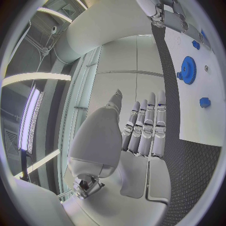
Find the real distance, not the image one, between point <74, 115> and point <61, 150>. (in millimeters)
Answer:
904 mm
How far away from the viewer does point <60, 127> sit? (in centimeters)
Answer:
138.4 cm
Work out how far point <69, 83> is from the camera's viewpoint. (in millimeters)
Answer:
1530 mm
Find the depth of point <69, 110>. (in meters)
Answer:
1.583 m
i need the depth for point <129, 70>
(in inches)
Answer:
40.3 in
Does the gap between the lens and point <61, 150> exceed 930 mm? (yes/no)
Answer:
Yes
